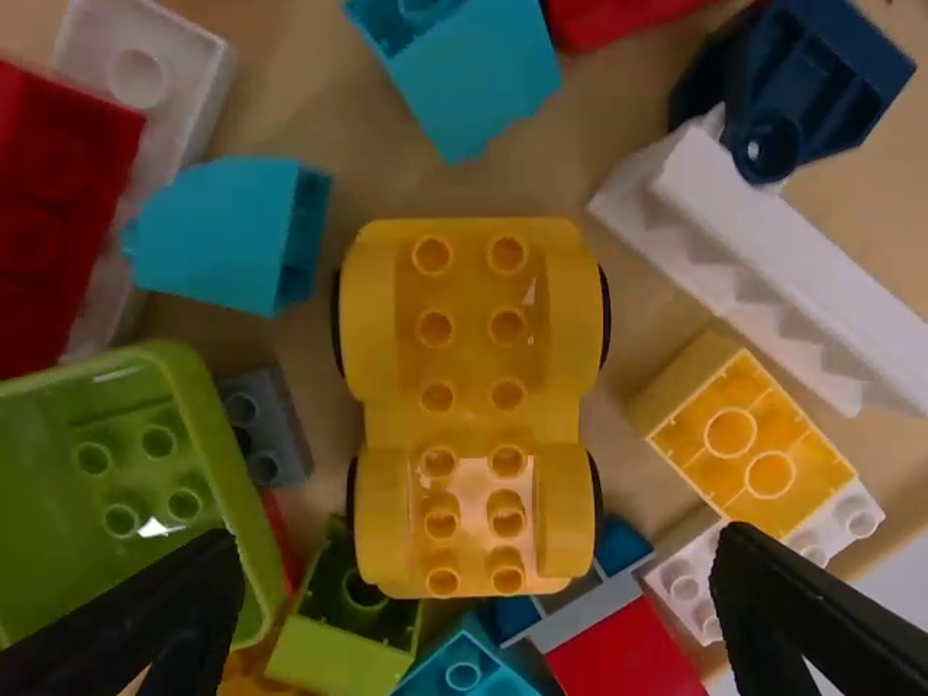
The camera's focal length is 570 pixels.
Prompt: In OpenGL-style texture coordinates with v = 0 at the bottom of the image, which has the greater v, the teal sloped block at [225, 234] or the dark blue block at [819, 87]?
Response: the dark blue block

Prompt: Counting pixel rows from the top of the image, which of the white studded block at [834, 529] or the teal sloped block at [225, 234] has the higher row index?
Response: the white studded block

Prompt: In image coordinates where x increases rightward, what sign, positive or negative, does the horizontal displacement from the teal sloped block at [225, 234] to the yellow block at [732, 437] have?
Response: positive

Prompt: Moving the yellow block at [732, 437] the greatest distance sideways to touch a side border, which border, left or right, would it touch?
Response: left

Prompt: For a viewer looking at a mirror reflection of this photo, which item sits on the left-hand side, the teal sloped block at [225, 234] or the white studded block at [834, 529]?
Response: the white studded block

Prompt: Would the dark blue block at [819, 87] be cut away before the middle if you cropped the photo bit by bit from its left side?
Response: no

